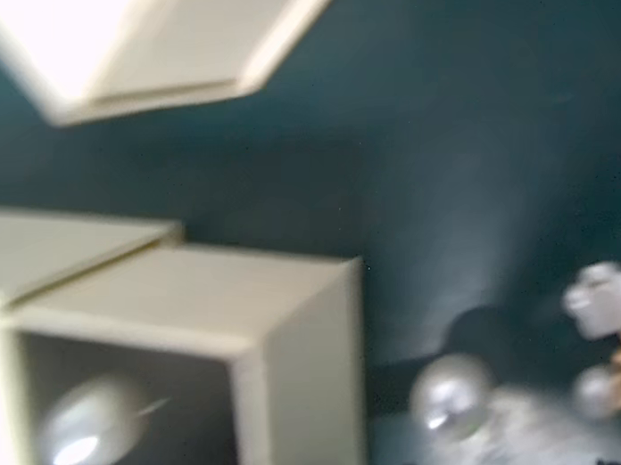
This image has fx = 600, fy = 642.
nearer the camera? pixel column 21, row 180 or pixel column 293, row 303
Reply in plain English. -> Pixel column 293, row 303 is in front.
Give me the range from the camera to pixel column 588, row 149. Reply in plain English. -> Around 9.2 cm.
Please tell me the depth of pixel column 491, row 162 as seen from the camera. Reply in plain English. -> Close to 10.1 cm.
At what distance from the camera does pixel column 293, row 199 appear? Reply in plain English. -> I'd estimate 12.4 cm.
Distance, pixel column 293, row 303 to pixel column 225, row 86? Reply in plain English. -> That's roughly 4.1 cm.
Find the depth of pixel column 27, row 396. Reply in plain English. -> 11.6 cm or so.
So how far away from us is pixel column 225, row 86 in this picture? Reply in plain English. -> It's 11.8 cm away.
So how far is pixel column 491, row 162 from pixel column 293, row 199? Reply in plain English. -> 4.1 cm or so.
